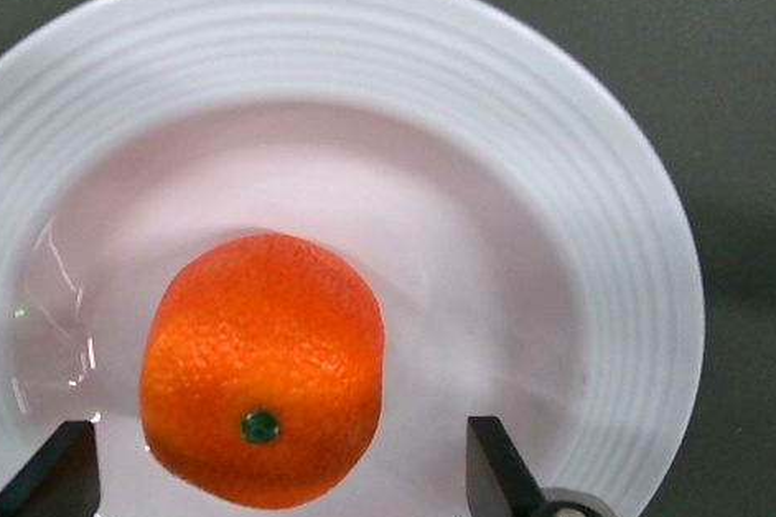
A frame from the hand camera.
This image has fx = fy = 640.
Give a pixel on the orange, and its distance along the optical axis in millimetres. (262, 369), 135 millimetres
